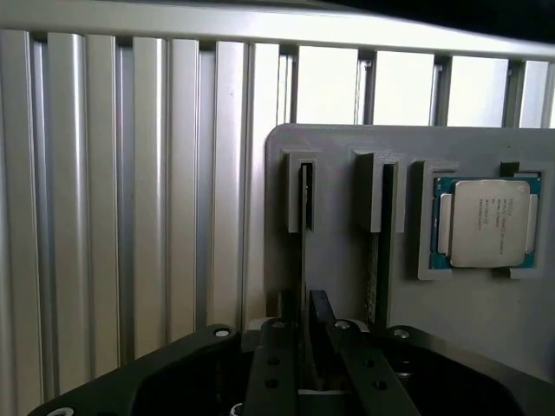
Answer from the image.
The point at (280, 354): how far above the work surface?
Its height is 9 centimeters.
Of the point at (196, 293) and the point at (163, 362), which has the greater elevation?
It's the point at (163, 362).
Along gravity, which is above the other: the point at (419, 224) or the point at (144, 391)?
The point at (144, 391) is higher.
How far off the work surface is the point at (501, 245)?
Its height is 2 centimeters.
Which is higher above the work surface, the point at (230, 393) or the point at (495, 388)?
It's the point at (495, 388).
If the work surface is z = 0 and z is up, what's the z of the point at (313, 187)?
It's 3 centimeters up.
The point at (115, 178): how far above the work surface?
Its height is 0 centimeters.
